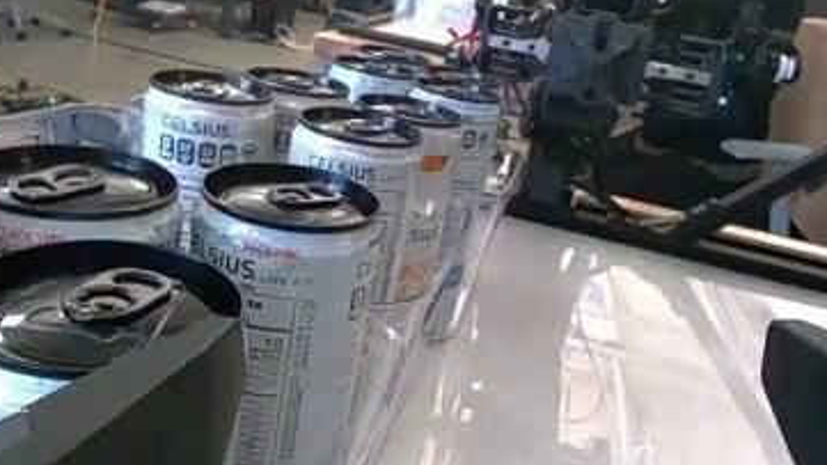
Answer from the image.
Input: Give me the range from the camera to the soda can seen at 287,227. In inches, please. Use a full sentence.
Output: The z-distance from the camera to the soda can seen at 287,227 is 8.2 inches.
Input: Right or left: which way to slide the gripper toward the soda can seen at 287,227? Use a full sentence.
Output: To reach the soda can seen at 287,227, the hand has to go left.
